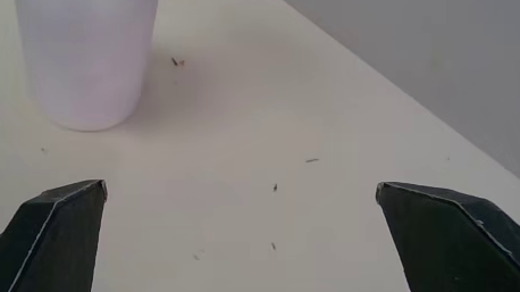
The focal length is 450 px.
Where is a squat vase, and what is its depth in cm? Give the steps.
Position in the image: (86, 15)
Endpoints: (17, 12), (157, 4)
Span in pixels = √((157 − 17)² + (12 − 4)²) = 140 px
Actual span ≈ 7.6 cm
Distance = focal length × actual span ÷ span in pixels = 450 × 7.6 ÷ 140 = 24.4 cm
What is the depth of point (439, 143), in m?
0.405
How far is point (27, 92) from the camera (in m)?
0.311
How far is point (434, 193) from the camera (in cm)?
8.5
